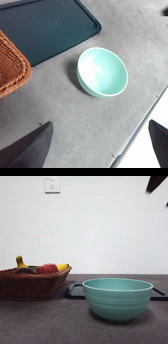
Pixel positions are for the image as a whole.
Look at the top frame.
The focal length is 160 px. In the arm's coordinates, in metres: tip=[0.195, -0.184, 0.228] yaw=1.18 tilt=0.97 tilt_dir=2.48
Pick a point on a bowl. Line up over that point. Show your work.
Bowl: pixel (102, 71)
Spot straight below the gripper: (58, 161)
Offset right in the image ≈ 0.082 m
Offset up in the image ≈ 0.216 m
Image right, in the arm's axes = (cos(yaw), sin(yaw)) = (cos(1.18), sin(1.18)) = (0.381, 0.925)
Image up, in the arm's axes = (-sin(yaw), cos(yaw)) = (-0.925, 0.381)
Move = offset right · image right + offset up · image up = 0.082 · (0.381, 0.925) + 0.216 · (-0.925, 0.381) = (-0.169, 0.158) m
New position = tip + move = (0.195, -0.184) + (-0.169, 0.158) = (0.026, -0.026) m
Length of the move = √((-0.169)² + 0.158²) = 0.231 m
Lined up already (within 0.02 m)? 0.231 ≥ 0.02, so no
